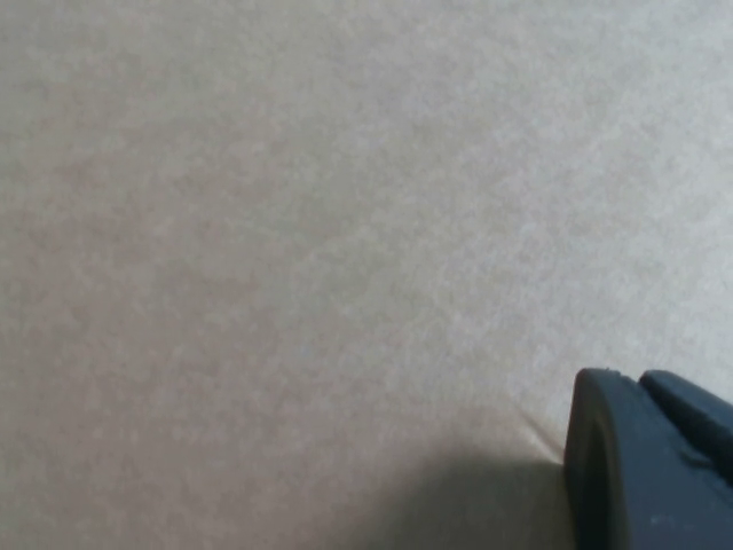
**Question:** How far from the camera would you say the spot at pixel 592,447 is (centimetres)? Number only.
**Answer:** 10.2

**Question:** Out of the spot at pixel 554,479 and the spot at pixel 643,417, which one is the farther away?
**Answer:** spot at pixel 554,479

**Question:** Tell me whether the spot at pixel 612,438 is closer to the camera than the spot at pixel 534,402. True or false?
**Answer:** true

